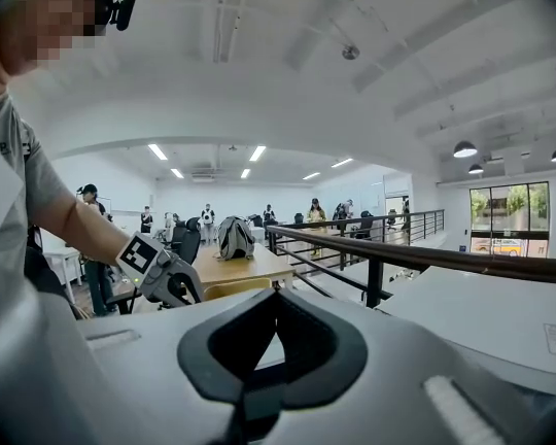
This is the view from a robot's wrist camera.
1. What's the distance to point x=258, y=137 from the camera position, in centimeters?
I'd say 203.3 cm.
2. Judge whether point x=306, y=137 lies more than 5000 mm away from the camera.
No.
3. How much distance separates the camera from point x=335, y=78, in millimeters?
Around 2196 mm.
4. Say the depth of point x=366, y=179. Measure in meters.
The camera is 4.635 m from point x=366, y=179.
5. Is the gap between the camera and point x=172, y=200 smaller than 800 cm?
Yes.
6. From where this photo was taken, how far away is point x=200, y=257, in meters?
Estimated at 1.622 m.
